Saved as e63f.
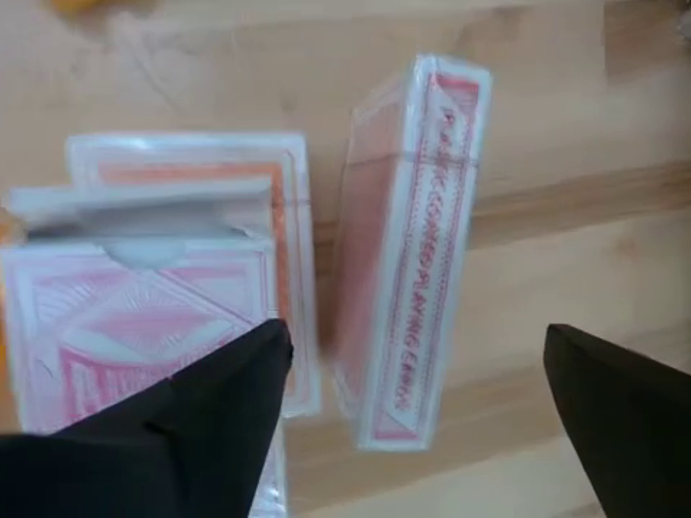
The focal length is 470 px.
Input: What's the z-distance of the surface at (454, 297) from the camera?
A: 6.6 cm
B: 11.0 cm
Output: B
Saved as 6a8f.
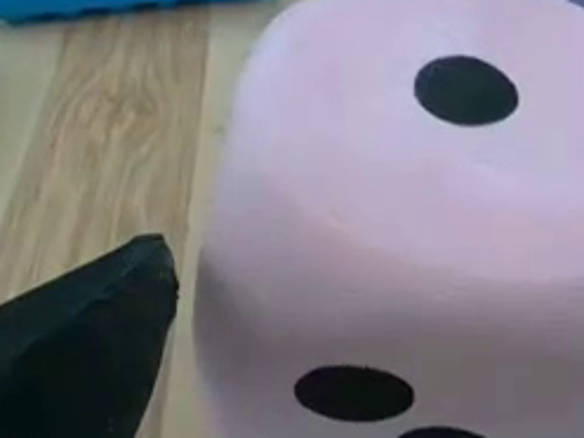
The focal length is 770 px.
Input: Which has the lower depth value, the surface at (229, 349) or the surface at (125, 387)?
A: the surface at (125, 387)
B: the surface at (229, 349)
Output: A
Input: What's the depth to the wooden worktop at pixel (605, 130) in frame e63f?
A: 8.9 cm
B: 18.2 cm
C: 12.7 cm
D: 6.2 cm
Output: B
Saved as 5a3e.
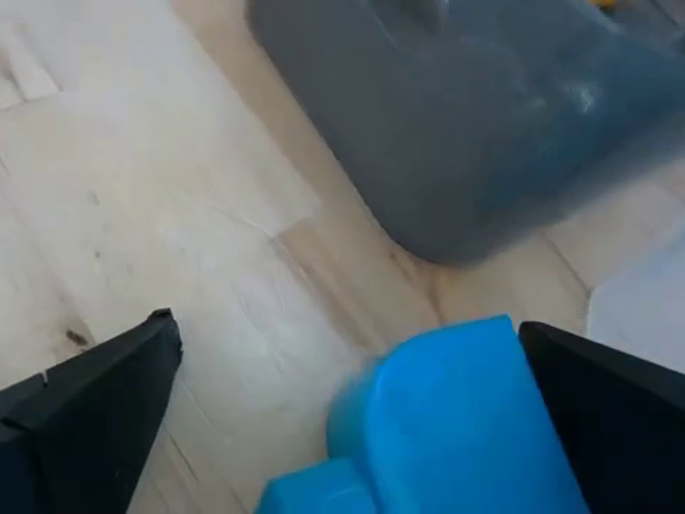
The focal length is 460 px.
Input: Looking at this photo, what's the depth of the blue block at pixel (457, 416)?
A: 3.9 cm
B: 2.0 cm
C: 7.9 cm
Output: C
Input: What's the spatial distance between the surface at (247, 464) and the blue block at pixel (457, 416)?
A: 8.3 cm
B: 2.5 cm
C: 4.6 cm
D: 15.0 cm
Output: C
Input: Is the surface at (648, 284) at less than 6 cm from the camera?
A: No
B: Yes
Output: A
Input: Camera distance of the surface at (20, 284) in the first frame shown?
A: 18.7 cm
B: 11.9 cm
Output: B
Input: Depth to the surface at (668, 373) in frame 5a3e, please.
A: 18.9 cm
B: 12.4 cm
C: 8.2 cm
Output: C
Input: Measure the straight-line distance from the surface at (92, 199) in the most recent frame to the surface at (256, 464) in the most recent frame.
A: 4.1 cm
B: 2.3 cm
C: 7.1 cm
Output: C
